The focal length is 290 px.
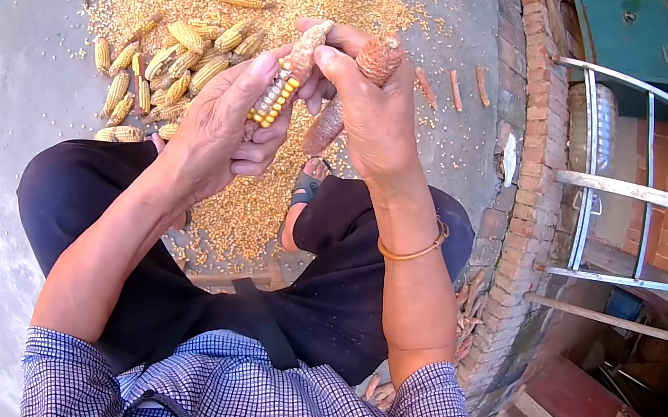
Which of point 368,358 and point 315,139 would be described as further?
point 368,358

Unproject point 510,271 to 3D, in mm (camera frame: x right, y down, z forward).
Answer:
(713, 240, 994)

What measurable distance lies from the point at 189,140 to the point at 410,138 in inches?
5.93

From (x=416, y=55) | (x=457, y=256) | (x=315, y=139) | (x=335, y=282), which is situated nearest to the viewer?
(x=315, y=139)

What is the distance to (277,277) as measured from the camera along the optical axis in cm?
65.4

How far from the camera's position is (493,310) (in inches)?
40.45

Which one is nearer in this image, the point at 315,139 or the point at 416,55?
the point at 315,139

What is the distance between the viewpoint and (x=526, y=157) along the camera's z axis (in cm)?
95.9

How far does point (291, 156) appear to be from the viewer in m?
0.700

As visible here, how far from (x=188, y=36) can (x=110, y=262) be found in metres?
0.523

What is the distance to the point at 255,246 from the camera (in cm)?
73.7

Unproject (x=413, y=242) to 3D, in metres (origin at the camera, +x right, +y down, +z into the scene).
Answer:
(0.068, 0.029, 0.243)

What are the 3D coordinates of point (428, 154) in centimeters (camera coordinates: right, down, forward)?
(29.0, -16.0, 84.5)

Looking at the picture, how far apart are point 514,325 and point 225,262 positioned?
1.204 metres

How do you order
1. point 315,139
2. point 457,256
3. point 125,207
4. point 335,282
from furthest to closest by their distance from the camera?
point 335,282, point 457,256, point 315,139, point 125,207

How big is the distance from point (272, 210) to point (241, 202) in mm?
82

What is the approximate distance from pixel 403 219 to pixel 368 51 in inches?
5.17

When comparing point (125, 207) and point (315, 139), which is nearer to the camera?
point (125, 207)

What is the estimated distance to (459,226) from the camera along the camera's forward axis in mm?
322

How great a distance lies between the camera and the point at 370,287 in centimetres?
35.6

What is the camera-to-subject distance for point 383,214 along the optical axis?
0.249m

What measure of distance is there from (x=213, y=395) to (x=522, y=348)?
1519 millimetres

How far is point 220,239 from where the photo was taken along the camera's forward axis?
27.69 inches
